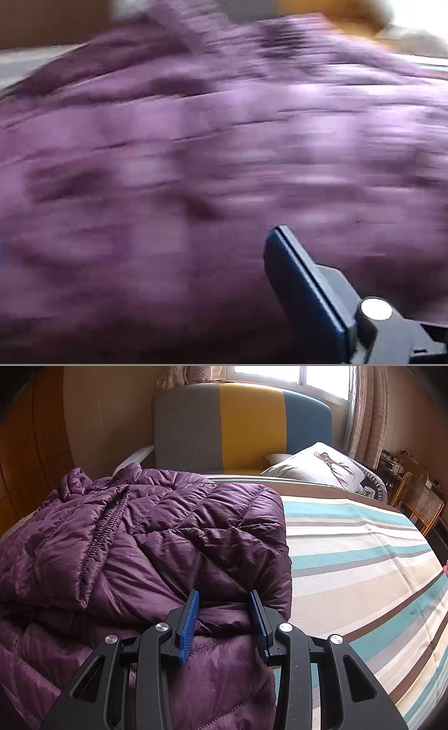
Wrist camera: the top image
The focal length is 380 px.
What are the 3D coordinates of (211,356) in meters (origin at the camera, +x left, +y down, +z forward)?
(0.002, 0.071, 0.143)

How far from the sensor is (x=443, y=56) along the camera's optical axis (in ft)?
2.168

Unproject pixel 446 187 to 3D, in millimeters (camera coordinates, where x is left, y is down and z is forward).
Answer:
(-129, 8, 190)

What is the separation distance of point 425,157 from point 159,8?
0.744 ft

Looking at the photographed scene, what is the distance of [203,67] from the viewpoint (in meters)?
0.259

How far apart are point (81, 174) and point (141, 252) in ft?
0.184

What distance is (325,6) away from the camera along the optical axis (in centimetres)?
98.9

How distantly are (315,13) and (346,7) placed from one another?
10.8cm

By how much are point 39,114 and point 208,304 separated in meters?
0.157

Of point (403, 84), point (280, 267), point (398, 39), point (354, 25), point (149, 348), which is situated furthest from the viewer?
point (354, 25)

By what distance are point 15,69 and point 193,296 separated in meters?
0.308

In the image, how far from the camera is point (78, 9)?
1187mm

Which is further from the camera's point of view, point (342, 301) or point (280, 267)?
point (280, 267)

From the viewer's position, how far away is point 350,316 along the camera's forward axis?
74mm

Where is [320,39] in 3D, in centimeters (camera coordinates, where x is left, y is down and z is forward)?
(-9.5, -12.6, 32.8)

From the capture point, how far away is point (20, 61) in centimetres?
33.6

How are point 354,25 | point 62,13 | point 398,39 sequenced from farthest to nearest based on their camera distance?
1. point 62,13
2. point 354,25
3. point 398,39

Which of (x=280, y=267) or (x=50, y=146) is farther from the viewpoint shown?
(x=50, y=146)

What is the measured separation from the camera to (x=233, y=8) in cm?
94.0

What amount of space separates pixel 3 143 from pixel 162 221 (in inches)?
4.23

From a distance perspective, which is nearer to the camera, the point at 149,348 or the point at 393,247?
the point at 149,348

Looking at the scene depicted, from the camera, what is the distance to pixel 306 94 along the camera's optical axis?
251 mm

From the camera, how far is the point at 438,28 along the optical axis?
663 millimetres
